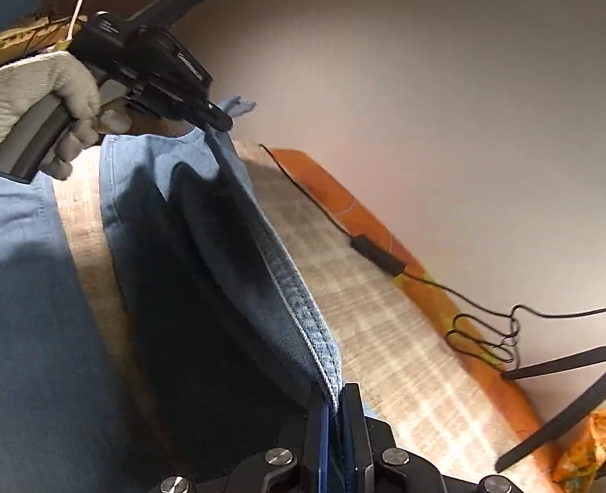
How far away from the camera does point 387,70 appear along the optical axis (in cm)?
42.7

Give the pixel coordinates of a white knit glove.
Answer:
(22, 101)

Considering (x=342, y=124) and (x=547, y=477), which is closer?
(x=547, y=477)

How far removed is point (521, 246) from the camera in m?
0.318

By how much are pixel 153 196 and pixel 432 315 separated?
0.295 metres

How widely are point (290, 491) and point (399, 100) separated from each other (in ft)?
1.519

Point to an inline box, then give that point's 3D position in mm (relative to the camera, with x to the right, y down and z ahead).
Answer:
(380, 253), at (86, 7, 369)

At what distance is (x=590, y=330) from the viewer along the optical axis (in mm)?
254

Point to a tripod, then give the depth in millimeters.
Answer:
[590, 400], 202 millimeters

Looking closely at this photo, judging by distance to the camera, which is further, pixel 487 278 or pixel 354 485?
pixel 487 278

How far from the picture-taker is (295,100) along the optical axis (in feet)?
1.925

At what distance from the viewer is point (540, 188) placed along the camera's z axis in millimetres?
294

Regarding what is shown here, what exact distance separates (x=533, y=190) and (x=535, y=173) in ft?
0.065

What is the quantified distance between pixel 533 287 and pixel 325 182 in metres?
0.322

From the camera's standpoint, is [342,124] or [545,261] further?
[342,124]

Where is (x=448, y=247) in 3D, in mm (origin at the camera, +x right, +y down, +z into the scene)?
(181, -2, 392)

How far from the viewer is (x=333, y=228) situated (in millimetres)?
389

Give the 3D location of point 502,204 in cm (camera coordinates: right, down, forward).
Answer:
(22.5, -5.6, 33.2)

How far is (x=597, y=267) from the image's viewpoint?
24.8 cm

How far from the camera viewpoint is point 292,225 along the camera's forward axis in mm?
359
